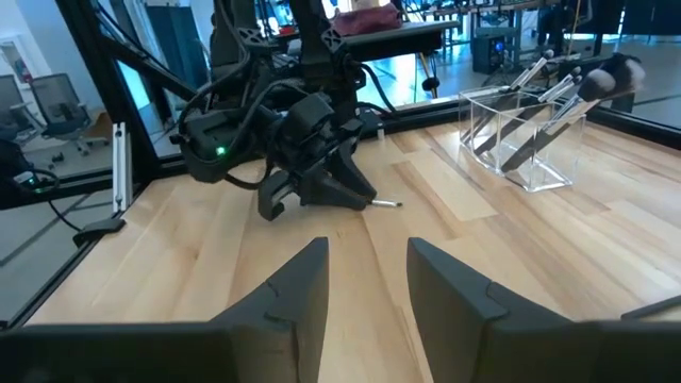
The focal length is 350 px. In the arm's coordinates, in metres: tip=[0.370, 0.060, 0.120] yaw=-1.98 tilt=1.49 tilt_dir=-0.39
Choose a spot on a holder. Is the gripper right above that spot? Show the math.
Holder: pixel (524, 144)
Spot straight below the gripper: below the image
Gap right in the image ≈ 0.191 m
Gap up in the image ≈ 0.291 m
Image right, in the arm's axes = (cos(yaw), sin(yaw)) = (cos(-1.98), sin(-1.98)) = (-0.398, -0.917)
Image up, in the arm's axes = (-sin(yaw), cos(yaw)) = (0.917, -0.398)
Move = gap right × image right + gap up × image up = 0.191 × (-0.398, -0.917) + 0.291 × (0.917, -0.398) = (0.191, -0.291) m
Target = tip + move = (0.370, 0.060) + (0.191, -0.291) = (0.561, -0.231) m
Distance to move = √(0.191² + (-0.291)²) = 0.348 m
Lined up (within 0.02 m)? 0.348 ≥ 0.02, so no
